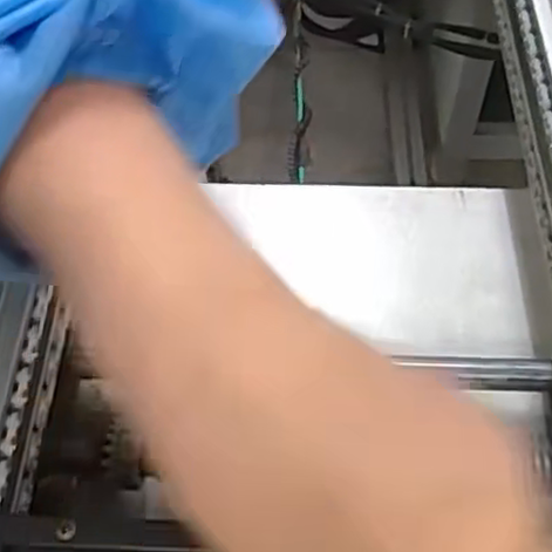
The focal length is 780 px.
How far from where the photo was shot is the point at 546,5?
41.4 centimetres

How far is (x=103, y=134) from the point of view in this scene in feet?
0.722

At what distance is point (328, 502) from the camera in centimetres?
18.6

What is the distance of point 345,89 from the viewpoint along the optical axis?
1.308 meters

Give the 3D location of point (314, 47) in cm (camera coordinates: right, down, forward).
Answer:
(7.0, -41.2, 136.0)

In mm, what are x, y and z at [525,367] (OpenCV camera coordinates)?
(124, 43, 401)

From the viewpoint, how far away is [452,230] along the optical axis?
0.491m

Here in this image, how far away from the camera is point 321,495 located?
18.6 centimetres

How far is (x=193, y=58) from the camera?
0.805 feet

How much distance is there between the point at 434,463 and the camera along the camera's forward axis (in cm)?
18.8

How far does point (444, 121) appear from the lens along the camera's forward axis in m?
1.128
